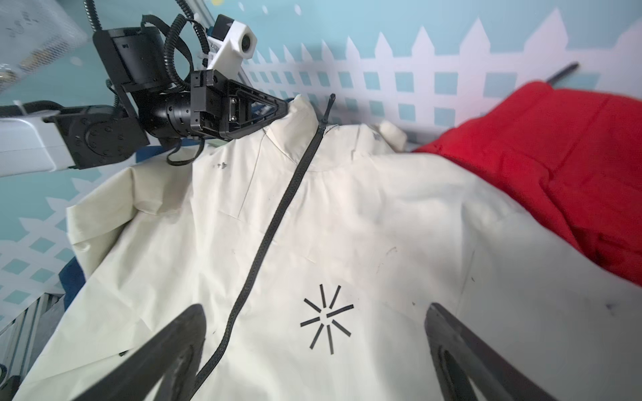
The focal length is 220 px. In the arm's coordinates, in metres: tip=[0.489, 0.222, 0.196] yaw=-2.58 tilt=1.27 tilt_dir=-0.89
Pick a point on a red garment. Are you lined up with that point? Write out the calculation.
Red garment: at (556, 145)
Where the gripper would land if lowered straight down: (366, 368)
Gap right in the picture ≈ 0.201 m
Gap up in the picture ≈ 0.147 m
Picture right, in the arm's axes = (cos(yaw), sin(yaw)) = (cos(-2.58), sin(-2.58)) = (-0.846, -0.533)
Picture up, in the arm's axes = (-sin(yaw), cos(yaw)) = (0.533, -0.846)
Move = gap right * picture right + gap up * picture up = 0.201 * (-0.846, -0.533) + 0.147 * (0.533, -0.846) = (-0.092, -0.231) m
New position = tip + move = (0.489, 0.222) + (-0.092, -0.231) = (0.397, -0.009) m
Distance to move = sqrt((-0.092)^2 + (-0.231)^2) = 0.249 m
Lined up (within 0.02 m)? 0.249 >= 0.02, so no
